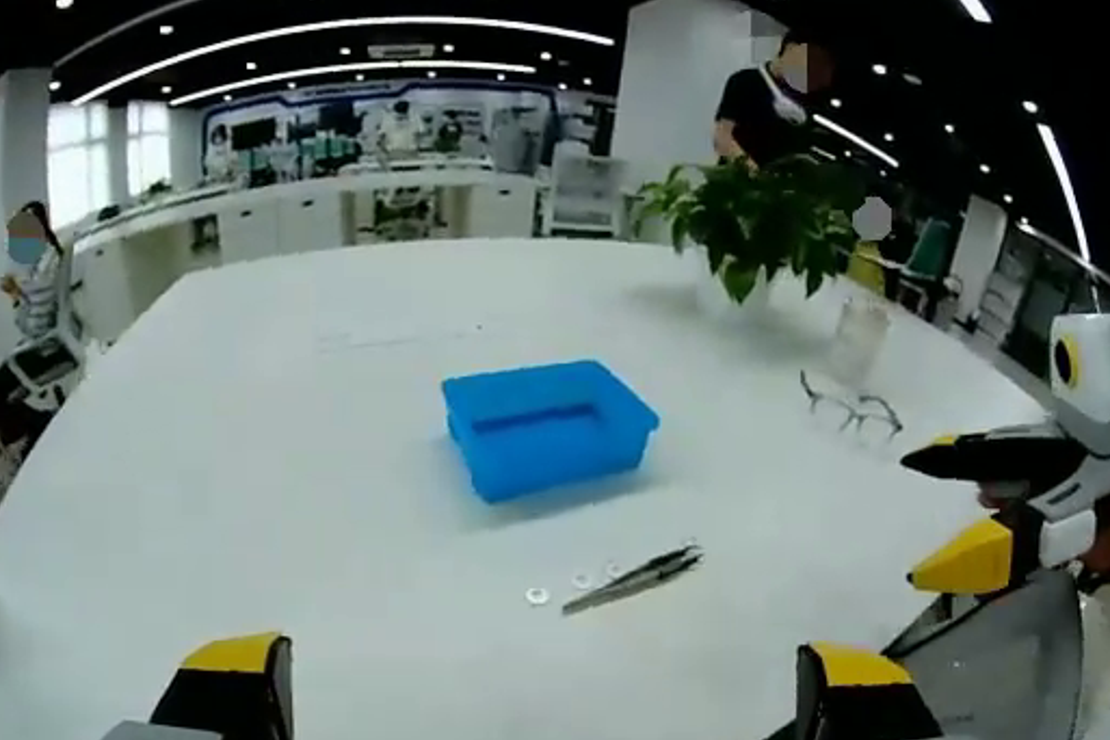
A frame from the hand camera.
<question>Width across the blue container at pixel (546, 429), please. I need it in cm. Answer in JSON.</question>
<answer>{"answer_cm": 16.5}</answer>
<question>Looking at this photo, is the washers at pixel (578, 585) or the blue container at pixel (546, 429) farther from where the picture was taken? Answer in JSON.</question>
<answer>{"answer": "blue container"}</answer>
<question>how far away is the white table at pixel (267, 511) from the camera in this shot
I need it in cm. Answer in JSON.</question>
<answer>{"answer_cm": 30.7}</answer>
<question>Where along the depth axis is the tweezers at pixel (632, 580), counting from the camera? I need it in cm. Answer in JSON.</question>
<answer>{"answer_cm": 29.8}</answer>
